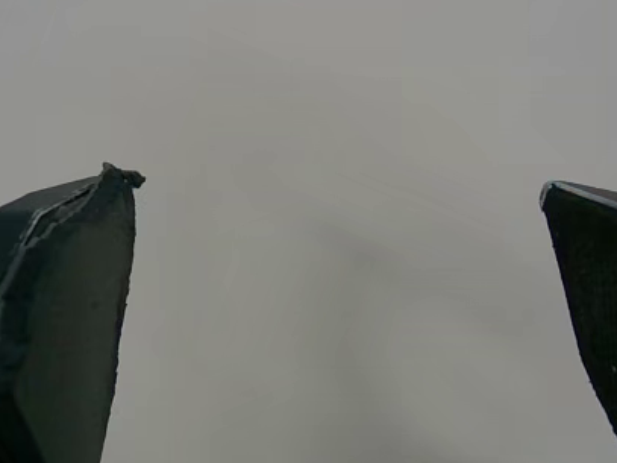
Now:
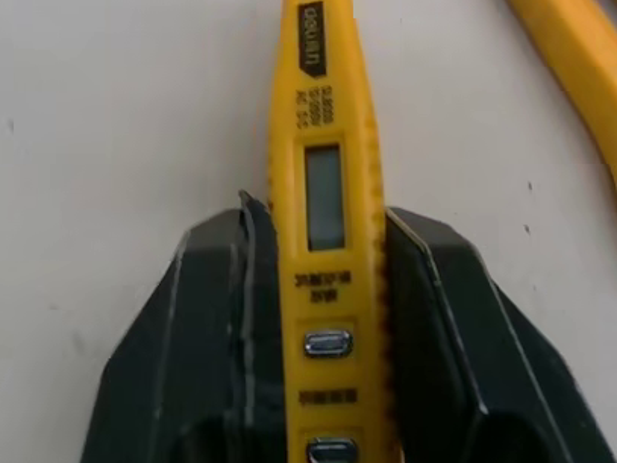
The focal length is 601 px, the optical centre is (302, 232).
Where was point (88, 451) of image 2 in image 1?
on the gripper
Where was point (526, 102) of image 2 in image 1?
out of view
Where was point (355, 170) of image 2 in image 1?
out of view
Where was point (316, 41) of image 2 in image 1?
out of view
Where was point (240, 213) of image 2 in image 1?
on the gripper
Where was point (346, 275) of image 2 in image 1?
out of view
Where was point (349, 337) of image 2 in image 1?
out of view
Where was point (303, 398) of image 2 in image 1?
out of view
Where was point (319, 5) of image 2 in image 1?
out of view
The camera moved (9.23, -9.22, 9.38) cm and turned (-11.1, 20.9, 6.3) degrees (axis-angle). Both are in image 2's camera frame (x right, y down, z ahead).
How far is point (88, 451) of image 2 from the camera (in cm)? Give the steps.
In image 1: it moves with the camera, so can't triangulate
Estimated depth ≈ 5.7 cm
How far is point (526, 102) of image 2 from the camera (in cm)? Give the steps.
In image 1: out of view, so can't triangulate
Estimated depth ≈ 12.4 cm
